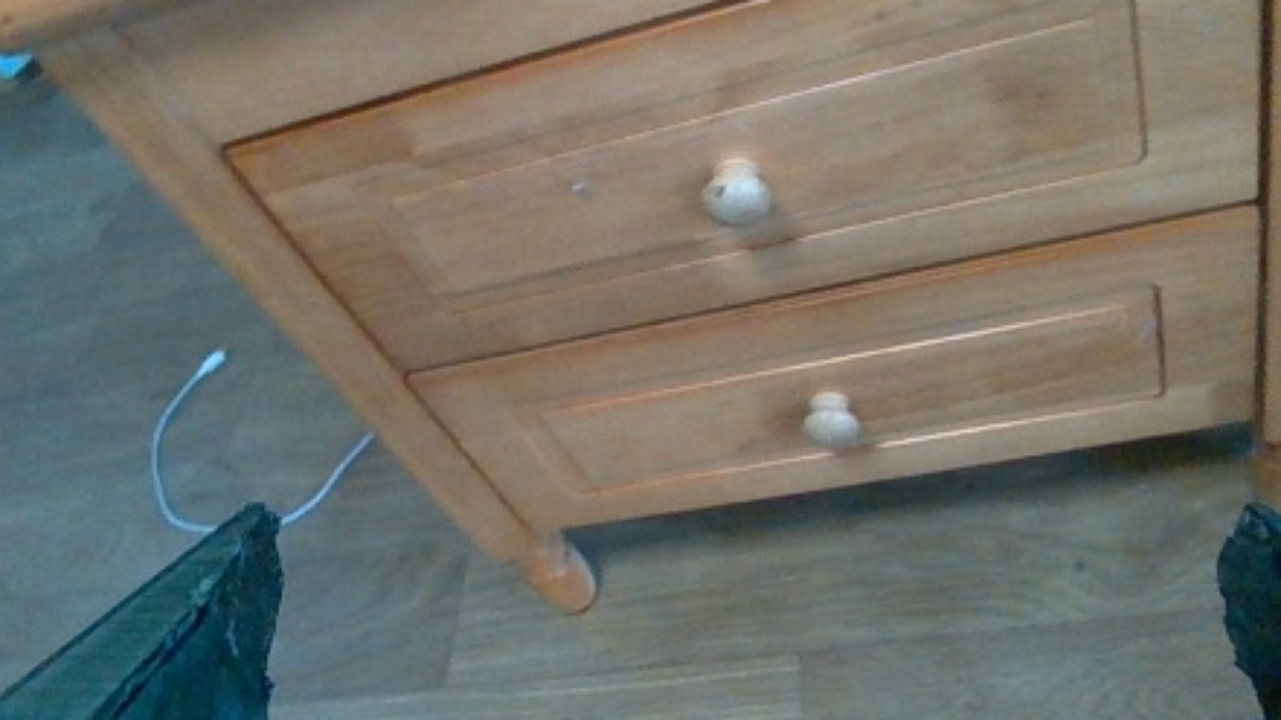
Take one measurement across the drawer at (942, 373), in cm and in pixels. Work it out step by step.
Physical size ≈ 37.1 cm
Endpoints: (484, 467), (1252, 311)
Size in pixels = √((1252 − 484)² + (467 − 311)²) = 784 px
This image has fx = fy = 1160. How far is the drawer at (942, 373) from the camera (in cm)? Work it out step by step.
Depth = focal length × physical size ÷ size in pixels = 1160 × 37.1 ÷ 784 = 54.9 cm
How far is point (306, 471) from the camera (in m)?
0.91
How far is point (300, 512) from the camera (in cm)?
88.7
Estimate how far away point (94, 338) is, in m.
1.15
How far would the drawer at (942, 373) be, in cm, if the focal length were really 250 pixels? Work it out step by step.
Depth = focal length × physical size ÷ size in pixels = 250 × 37.1 ÷ 784 = 11.8 cm
